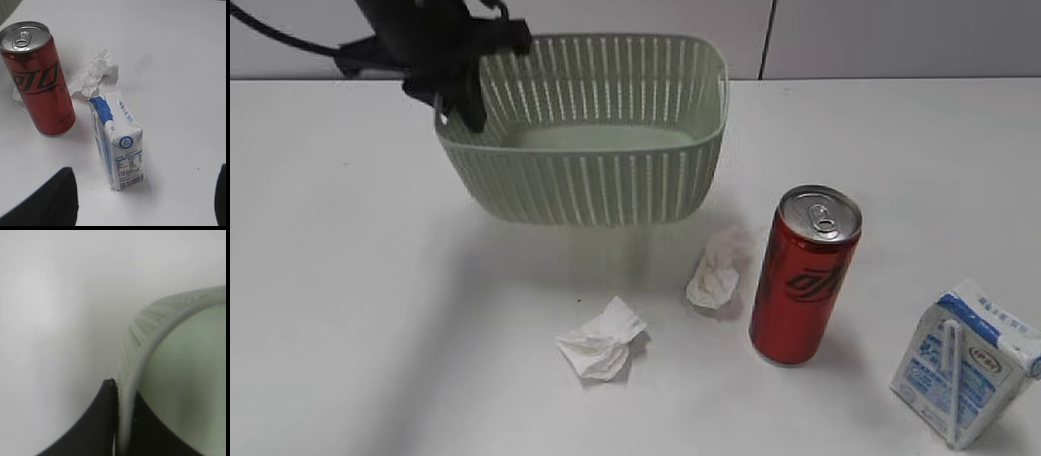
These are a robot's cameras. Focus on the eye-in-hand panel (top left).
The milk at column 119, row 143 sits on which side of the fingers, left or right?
left
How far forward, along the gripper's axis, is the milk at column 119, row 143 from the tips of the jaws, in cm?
14.6
